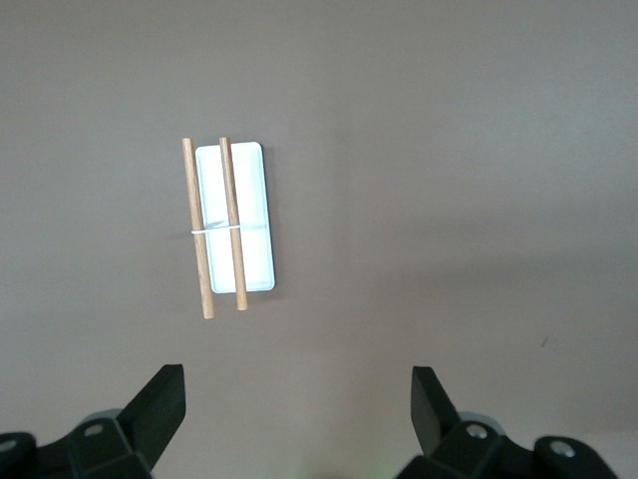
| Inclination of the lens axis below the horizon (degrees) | 82 |
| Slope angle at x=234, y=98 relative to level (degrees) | 0 |
